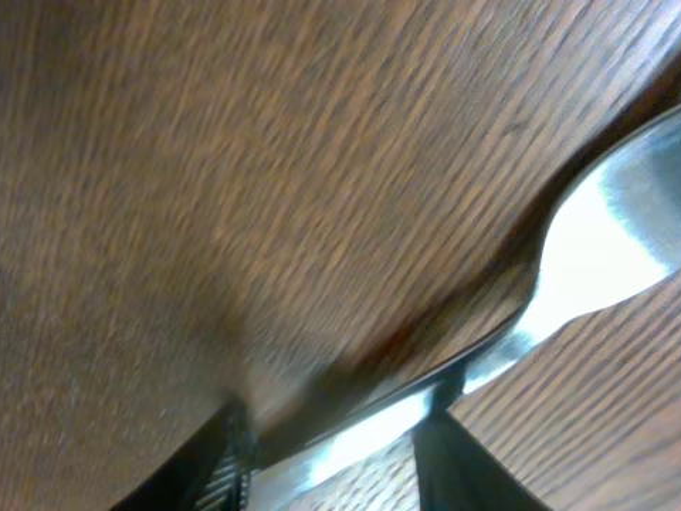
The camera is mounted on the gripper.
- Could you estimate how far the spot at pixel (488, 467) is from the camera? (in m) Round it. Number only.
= 0.07
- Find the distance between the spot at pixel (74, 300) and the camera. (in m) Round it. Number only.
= 0.08
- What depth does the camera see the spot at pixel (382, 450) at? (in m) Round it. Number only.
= 0.10
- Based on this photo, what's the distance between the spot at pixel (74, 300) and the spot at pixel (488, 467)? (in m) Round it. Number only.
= 0.08
